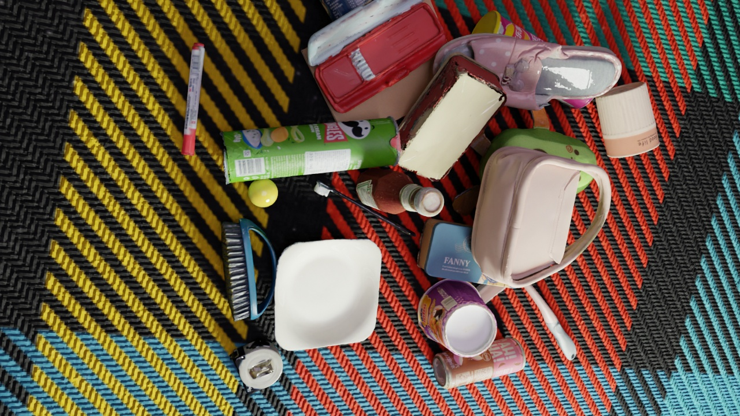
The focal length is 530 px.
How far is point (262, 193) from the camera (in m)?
0.710
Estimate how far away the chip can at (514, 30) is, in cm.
82.2
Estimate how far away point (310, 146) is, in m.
0.683
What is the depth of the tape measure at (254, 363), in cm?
76.9
